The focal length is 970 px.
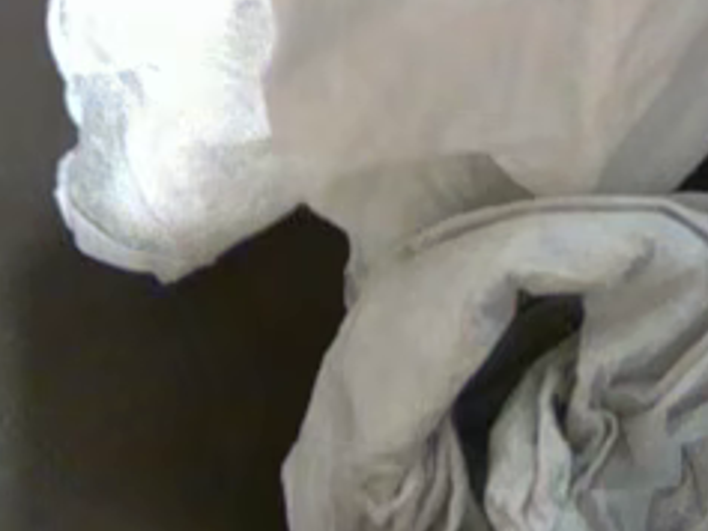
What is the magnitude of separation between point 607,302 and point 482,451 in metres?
0.017

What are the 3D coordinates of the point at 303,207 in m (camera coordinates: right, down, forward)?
(-0.005, -0.006, 0.095)

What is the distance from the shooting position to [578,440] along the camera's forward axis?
79 mm

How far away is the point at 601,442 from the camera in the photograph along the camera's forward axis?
0.078 meters

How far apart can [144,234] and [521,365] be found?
35 millimetres

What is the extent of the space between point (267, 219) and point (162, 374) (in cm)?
1.9

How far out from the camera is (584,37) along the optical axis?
7.6 centimetres

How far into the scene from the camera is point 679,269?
7.8cm

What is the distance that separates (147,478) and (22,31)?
0.043 metres

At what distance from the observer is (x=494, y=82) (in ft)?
0.254

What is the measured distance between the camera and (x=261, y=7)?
0.264 feet

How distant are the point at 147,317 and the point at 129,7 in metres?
0.029

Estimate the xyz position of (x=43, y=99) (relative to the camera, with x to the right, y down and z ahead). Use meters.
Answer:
(-0.028, -0.015, 0.093)

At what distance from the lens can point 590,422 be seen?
7.8 cm

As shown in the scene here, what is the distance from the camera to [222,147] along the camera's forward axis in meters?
0.084

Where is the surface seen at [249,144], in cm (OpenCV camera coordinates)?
(-0.8, -1.0, 8.3)

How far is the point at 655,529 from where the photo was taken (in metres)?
0.085
